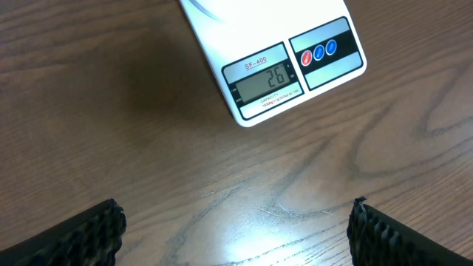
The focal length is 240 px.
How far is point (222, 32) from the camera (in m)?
0.225
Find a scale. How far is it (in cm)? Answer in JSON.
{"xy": [281, 45], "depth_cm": 23.3}
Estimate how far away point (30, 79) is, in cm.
22.3
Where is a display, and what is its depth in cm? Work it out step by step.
Location: (270, 80)
Edges: (240, 93), (286, 72)
Size in the image = sqrt((286 - 240)^2 + (93 - 72)^2) = 51 px
Actual size ≈ 5.1 cm
Distance = focal length * actual size / size in the image = 240 * 5.1 / 51 = 24.0 cm
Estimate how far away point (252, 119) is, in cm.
23.1
